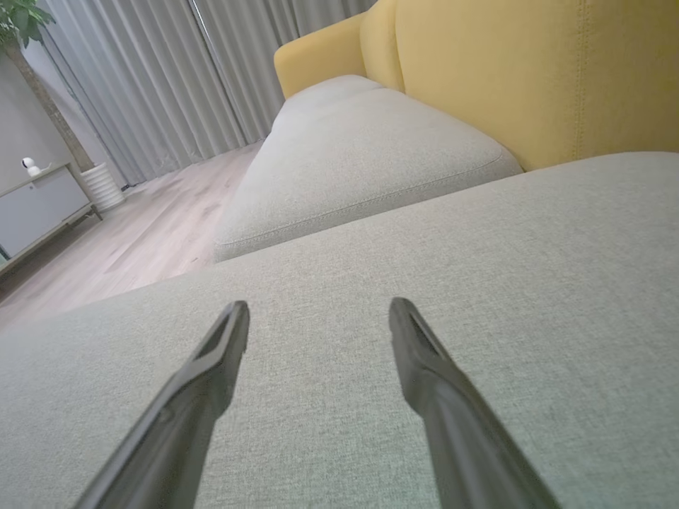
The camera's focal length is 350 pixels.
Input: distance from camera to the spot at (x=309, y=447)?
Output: 17.7 centimeters.
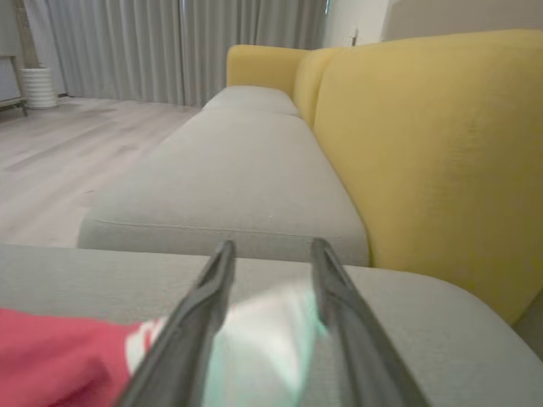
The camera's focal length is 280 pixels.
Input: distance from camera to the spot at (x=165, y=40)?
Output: 313.5 centimeters.
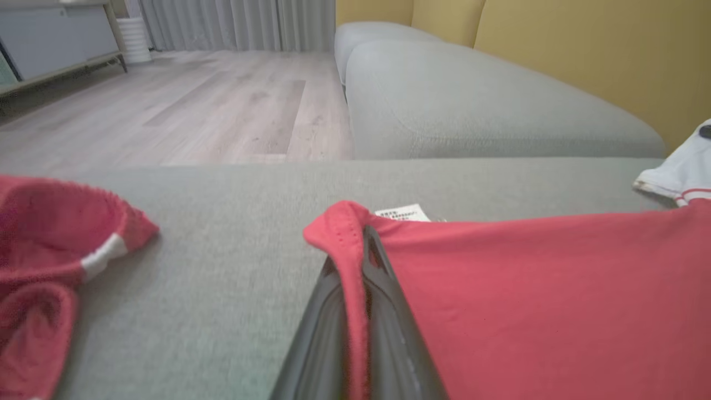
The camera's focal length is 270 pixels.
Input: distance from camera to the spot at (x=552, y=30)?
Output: 81.1 centimeters.
